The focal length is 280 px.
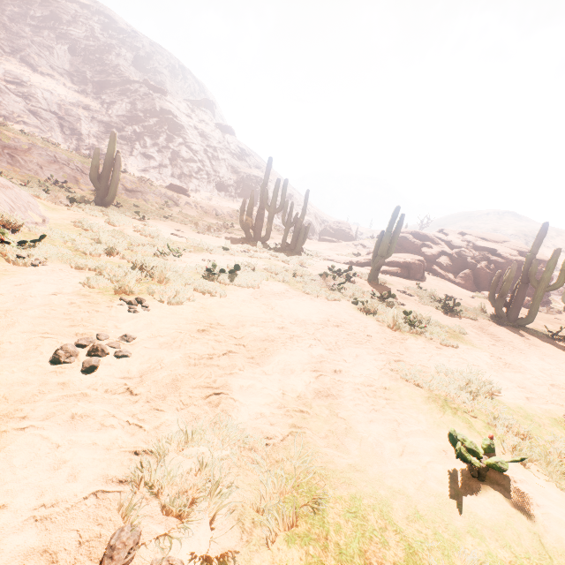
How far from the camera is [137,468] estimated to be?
1771 mm

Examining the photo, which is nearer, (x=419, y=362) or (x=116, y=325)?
(x=116, y=325)

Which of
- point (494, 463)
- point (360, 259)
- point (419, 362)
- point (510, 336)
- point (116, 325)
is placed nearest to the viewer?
point (494, 463)

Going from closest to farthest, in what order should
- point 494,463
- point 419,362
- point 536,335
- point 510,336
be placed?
point 494,463 → point 419,362 → point 510,336 → point 536,335

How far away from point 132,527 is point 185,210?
2905 cm

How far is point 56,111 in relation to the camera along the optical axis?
38.7m

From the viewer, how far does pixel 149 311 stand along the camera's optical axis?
4.31 metres

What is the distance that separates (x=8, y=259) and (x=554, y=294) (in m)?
41.5

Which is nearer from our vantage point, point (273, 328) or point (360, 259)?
point (273, 328)

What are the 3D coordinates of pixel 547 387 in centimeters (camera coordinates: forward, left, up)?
(492, -462, -184)

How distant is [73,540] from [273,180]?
5714 cm

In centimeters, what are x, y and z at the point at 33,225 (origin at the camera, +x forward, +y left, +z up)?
(743, 656, 150)

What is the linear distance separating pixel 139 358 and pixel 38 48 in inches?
2980

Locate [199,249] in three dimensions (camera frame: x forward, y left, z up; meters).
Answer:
(10.30, 3.04, 1.21)

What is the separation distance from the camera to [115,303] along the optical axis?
429 cm

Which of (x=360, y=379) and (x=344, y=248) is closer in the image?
(x=360, y=379)

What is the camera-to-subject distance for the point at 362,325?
610cm

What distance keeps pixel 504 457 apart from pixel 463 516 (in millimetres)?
1159

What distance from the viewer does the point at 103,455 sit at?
6.08 feet

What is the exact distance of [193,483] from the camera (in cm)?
182

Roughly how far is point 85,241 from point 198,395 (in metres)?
7.23

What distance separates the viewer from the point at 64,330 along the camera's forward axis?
3229mm

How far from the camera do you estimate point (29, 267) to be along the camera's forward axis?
16.3ft
